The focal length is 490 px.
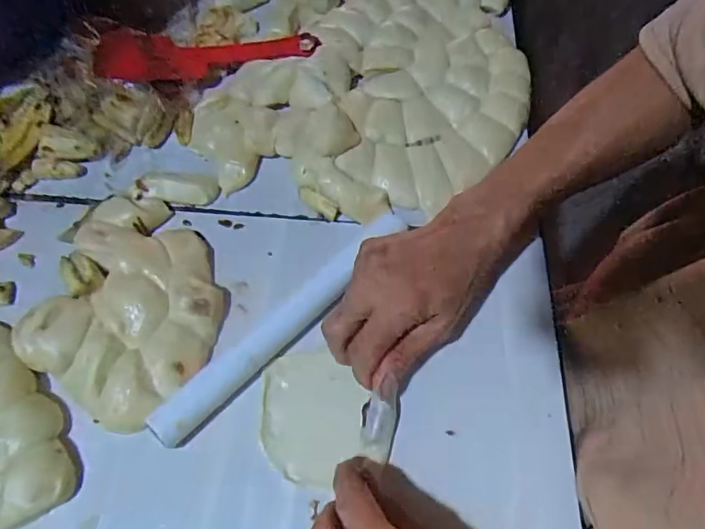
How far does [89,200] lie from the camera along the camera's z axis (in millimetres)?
407

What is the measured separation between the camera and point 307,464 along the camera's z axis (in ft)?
1.04

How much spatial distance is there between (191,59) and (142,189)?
5.44 inches

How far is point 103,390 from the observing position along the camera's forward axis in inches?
12.66

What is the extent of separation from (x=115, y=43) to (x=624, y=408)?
0.49m

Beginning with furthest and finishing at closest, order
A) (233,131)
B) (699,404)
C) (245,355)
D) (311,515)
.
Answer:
1. (233,131)
2. (245,355)
3. (311,515)
4. (699,404)

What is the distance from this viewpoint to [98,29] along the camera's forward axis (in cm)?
44.2

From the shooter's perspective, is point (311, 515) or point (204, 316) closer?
point (311, 515)

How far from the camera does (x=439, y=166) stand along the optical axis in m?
0.43

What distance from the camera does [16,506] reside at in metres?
0.29

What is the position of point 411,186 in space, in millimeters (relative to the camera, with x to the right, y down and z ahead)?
(50, -67, 419)

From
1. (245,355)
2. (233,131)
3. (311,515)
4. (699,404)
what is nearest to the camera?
(699,404)

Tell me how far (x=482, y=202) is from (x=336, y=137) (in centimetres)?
14.3

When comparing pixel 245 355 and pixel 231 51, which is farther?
pixel 231 51

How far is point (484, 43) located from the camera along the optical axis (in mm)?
488

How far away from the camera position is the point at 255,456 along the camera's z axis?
1.043 ft

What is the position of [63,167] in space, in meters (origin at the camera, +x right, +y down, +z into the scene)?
(-0.241, -0.081, 0.408)

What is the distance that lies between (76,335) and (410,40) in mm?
399

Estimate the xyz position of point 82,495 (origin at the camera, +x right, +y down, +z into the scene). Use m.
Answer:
(-0.169, 0.144, 0.305)

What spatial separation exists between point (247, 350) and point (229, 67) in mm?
272

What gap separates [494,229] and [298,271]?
152 millimetres

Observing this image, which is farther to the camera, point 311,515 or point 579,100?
point 579,100

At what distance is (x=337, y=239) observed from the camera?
40.1 centimetres
